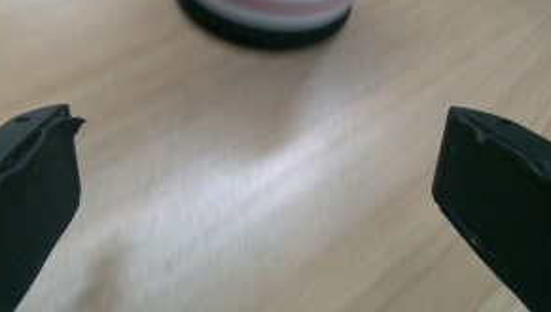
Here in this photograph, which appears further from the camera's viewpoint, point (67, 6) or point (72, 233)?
point (67, 6)

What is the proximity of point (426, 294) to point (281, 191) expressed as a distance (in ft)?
0.181

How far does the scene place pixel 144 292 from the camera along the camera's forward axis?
0.392 feet

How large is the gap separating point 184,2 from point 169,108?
5.4 centimetres

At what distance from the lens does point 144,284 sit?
0.395ft

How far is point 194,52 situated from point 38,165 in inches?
4.09

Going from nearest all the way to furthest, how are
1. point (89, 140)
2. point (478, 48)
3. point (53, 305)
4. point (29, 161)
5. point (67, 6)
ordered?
point (29, 161) < point (53, 305) < point (89, 140) < point (67, 6) < point (478, 48)

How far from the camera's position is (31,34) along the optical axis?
0.155 metres

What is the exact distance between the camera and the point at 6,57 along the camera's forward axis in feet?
0.485

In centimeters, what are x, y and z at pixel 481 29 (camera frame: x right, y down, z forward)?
(10.0, -6.2, 20.7)

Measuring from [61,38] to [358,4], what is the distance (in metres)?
0.136

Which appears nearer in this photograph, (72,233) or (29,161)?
(29,161)

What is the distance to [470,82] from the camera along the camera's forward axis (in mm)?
188

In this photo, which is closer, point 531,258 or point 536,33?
point 531,258

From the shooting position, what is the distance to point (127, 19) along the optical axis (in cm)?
16.9

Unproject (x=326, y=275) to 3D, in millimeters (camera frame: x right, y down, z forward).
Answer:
(15, 37, 133)

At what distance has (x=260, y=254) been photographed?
132 millimetres

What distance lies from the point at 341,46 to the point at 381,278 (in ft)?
0.326

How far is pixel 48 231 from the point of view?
0.078 meters

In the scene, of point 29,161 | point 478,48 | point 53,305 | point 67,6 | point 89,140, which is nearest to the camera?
point 29,161

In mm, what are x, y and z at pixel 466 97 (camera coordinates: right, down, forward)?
(80, -25, 182)

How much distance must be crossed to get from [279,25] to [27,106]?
0.332ft

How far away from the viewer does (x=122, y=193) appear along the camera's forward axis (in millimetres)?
132
